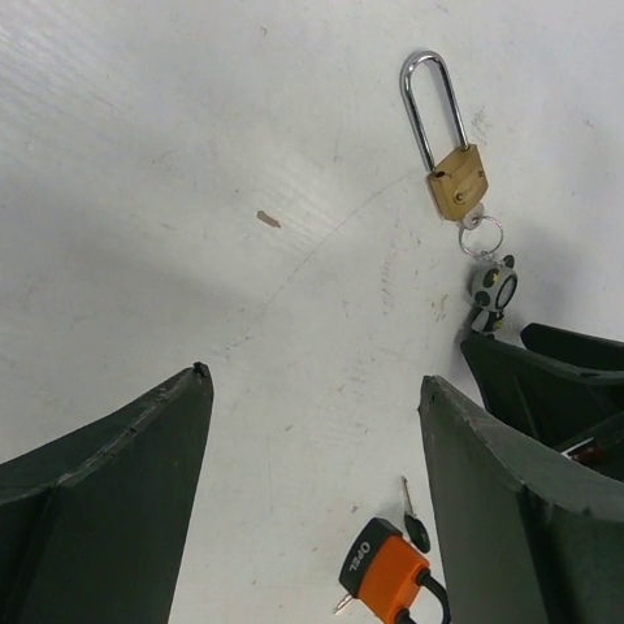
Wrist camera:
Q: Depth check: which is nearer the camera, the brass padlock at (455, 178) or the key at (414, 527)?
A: The brass padlock is closer.
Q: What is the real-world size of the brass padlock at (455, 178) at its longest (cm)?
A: Approximately 8.3 centimeters.
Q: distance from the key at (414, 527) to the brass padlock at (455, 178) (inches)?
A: Approximately 8.6 inches.
